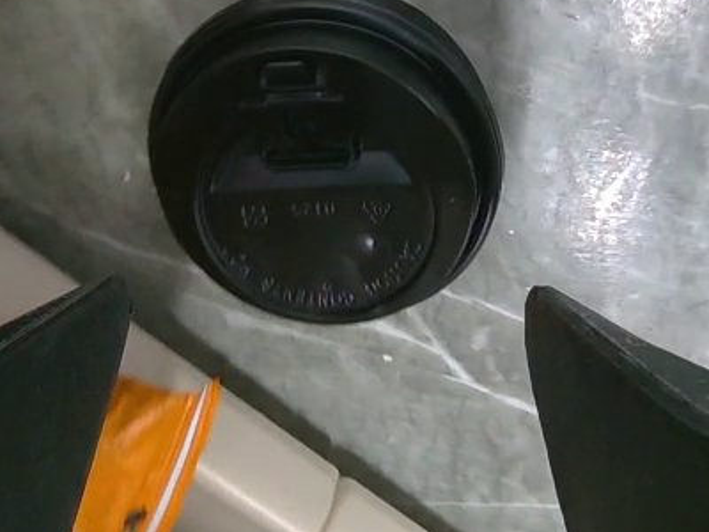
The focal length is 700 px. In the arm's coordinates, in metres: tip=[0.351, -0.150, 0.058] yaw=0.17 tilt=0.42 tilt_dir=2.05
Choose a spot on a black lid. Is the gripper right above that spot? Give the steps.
Black lid: at (328, 156)
Spot straight below the gripper: (344, 239)
Error right in the image ≈ -0.003 m
Error up in the image ≈ 0.023 m
Image right, in the arm's axes = (cos(yaw), sin(yaw)) = (cos(0.17), sin(0.17)) = (0.986, 0.169)
Image up, in the arm's axes = (-sin(yaw), cos(yaw)) = (-0.169, 0.986)
Move = error right × image right + error up × image up = -0.003 × (0.986, 0.169) + 0.023 × (-0.169, 0.986) = (-0.007, 0.022) m
New position = tip + move = (0.351, -0.150) + (-0.007, 0.022) = (0.344, -0.128) m
Length of the move = √((-0.007)² + 0.022²) = 0.023 m
Lined up (within 0.02 m)? 0.023 ≥ 0.02, so no
